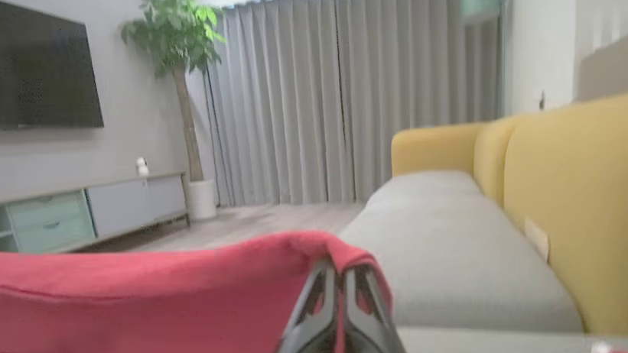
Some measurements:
Depth of the spot at pixel (324, 103) from the viewer?
A: 4.00 m B: 5.97 m C: 2.68 m
Answer: A
distance from camera to the spot at pixel (576, 82)?
A: 4.09 m B: 2.58 m C: 1.62 m
Answer: C
Need depth of the spot at pixel (566, 274) from the camera.
A: 0.25 m B: 1.19 m C: 0.42 m D: 0.71 m
Answer: D
Where along the depth axis is the spot at pixel (34, 118), counting from the camera?
A: 3.72 m B: 2.38 m
Answer: B
